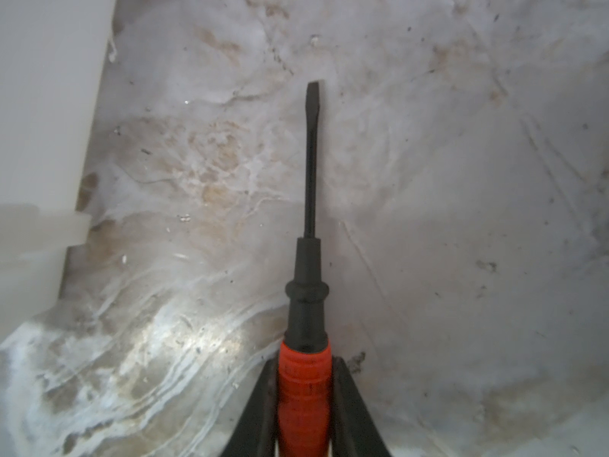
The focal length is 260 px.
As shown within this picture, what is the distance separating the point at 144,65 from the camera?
0.304ft

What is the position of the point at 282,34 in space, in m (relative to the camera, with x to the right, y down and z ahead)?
(-0.008, -0.064, 0.090)

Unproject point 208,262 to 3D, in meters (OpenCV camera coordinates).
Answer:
(-0.036, 0.012, 0.097)

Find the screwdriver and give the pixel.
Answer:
(306, 301)

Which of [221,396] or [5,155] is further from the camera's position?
[221,396]

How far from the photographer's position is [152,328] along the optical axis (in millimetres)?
99

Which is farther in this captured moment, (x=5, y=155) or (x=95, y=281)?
(x=95, y=281)

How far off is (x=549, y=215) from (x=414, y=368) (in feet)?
0.23

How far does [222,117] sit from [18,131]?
5.5 cm

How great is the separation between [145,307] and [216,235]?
38 mm

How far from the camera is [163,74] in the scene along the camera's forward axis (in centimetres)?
9.3

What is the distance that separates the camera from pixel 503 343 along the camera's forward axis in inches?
3.71

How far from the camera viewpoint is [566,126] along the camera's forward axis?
0.291 ft

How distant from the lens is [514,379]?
0.10 m

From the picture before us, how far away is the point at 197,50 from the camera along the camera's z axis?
3.61 inches

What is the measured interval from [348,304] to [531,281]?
0.07 meters

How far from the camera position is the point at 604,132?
8.8cm
